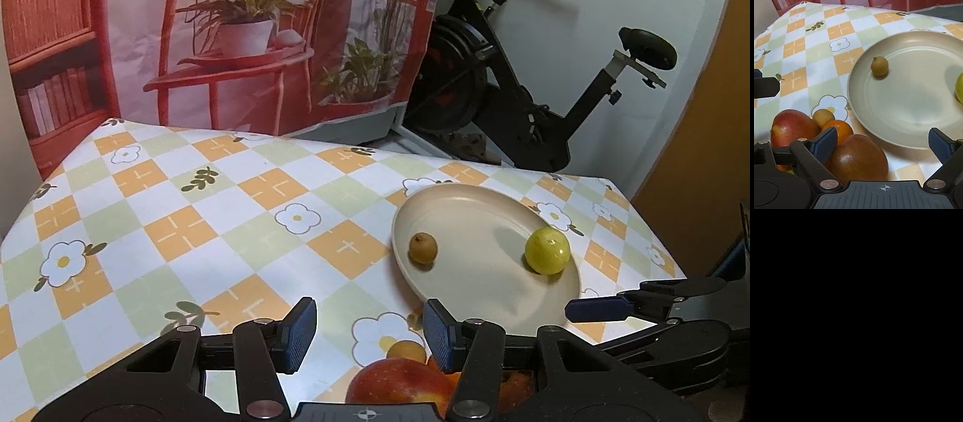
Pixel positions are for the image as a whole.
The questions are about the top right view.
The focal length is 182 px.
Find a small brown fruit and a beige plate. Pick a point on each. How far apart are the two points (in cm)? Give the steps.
Small brown fruit: pixel (879, 66), depth ~ 25.4 cm
Beige plate: pixel (916, 132), depth ~ 20.6 cm
Gap in the image plane ~ 9.4 cm
Depth gap = 25.4 - 20.6 = 4.8 cm
Total distance = sqrt(gap in the image plane**2 + depth gap**2) = sqrt(9.4**2 + 4.8**2) = 10.6 cm
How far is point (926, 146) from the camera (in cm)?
17.5
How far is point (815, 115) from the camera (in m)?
0.217
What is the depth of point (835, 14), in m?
0.425
